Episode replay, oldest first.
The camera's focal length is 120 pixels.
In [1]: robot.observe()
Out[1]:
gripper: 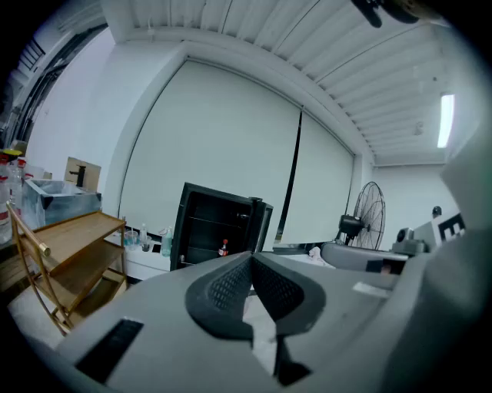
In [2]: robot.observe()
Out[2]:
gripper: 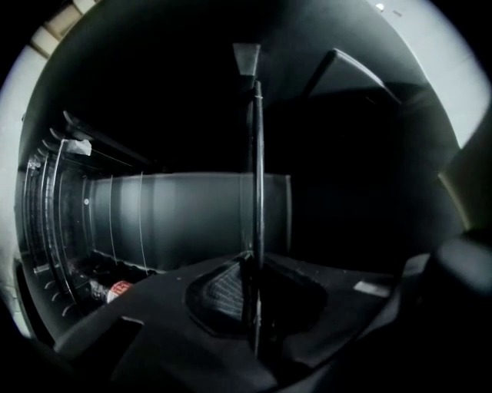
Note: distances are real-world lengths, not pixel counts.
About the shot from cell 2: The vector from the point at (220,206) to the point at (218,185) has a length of 0.05 metres.
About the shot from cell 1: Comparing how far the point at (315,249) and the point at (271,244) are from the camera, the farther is the point at (315,249).
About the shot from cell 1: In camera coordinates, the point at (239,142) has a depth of 1.17 metres.
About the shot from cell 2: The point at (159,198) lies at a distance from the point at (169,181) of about 0.05 metres.
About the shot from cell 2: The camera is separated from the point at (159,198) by 0.26 metres.
